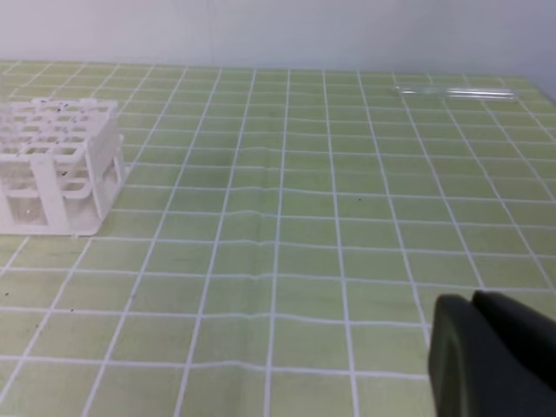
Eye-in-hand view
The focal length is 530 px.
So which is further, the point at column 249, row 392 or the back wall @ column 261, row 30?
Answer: The back wall @ column 261, row 30.
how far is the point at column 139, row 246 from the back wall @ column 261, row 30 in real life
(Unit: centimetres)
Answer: 44.4 centimetres.
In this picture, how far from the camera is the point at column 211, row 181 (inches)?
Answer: 18.8 inches.
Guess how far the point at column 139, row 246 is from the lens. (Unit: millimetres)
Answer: 395 millimetres.
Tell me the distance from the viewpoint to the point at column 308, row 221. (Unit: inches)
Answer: 16.8 inches.
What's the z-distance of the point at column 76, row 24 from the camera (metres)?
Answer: 0.740 metres.
